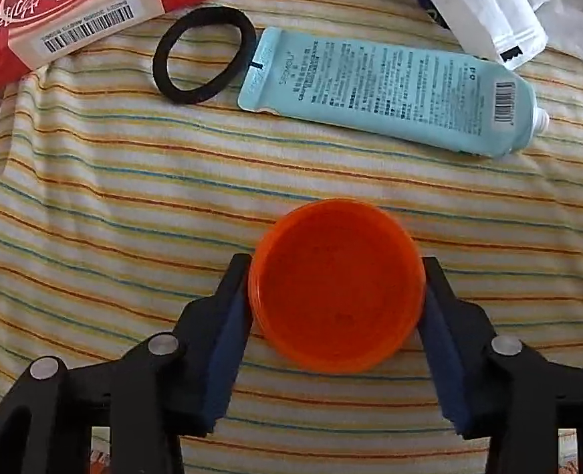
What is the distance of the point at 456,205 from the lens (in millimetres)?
127

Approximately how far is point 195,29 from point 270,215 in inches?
3.07

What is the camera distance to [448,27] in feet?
0.451

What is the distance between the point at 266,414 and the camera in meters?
0.120

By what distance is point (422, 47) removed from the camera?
139 mm

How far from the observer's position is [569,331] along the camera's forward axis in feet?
0.398

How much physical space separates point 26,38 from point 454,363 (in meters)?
0.163

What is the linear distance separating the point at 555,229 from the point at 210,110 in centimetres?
12.9

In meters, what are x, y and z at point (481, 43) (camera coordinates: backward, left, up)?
(-0.124, -0.068, 0.068)

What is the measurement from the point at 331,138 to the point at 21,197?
11.1 centimetres

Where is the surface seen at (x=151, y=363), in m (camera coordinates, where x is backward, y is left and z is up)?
(-0.078, 0.028, -0.026)

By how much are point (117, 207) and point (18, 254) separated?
4.3 centimetres

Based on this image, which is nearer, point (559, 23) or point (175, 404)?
point (175, 404)

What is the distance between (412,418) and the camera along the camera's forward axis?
0.119 m

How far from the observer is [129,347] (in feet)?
0.400

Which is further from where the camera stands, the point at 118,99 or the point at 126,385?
the point at 118,99

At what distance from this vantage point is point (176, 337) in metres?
0.087

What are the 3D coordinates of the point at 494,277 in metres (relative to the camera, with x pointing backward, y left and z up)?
(-0.125, -0.066, -0.016)

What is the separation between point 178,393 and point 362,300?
0.057 meters

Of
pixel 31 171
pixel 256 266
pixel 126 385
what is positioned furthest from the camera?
pixel 31 171

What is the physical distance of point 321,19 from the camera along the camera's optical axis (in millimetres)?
141

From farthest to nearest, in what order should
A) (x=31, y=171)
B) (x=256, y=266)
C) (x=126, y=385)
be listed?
1. (x=31, y=171)
2. (x=256, y=266)
3. (x=126, y=385)
